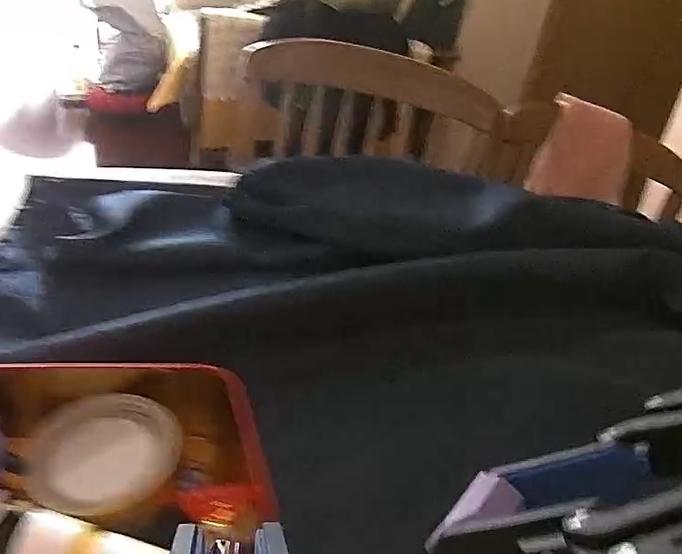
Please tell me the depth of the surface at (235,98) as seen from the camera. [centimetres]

200.3

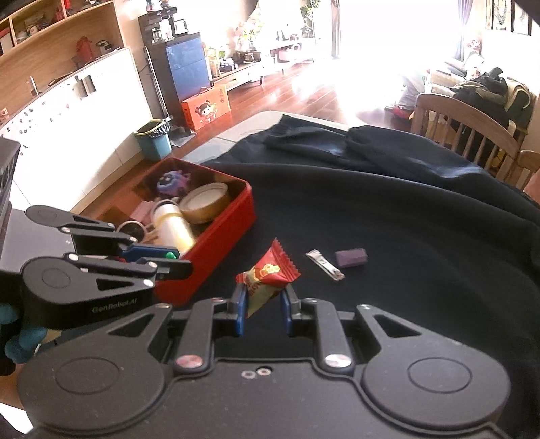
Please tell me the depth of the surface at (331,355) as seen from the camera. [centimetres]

6.0

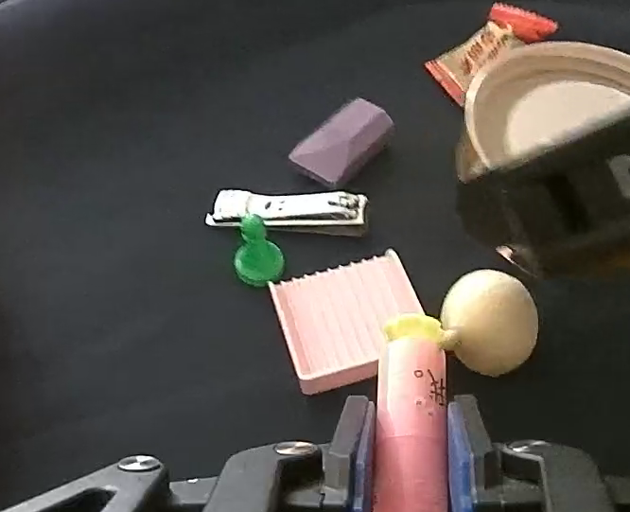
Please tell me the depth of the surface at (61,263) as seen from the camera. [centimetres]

24.5

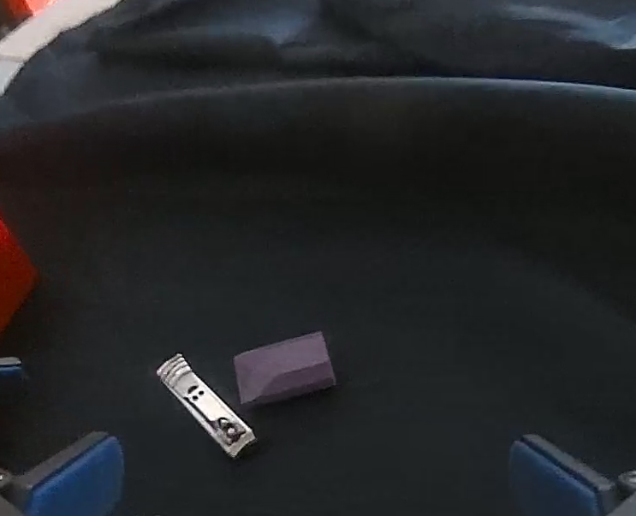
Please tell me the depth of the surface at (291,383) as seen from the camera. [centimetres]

23.7

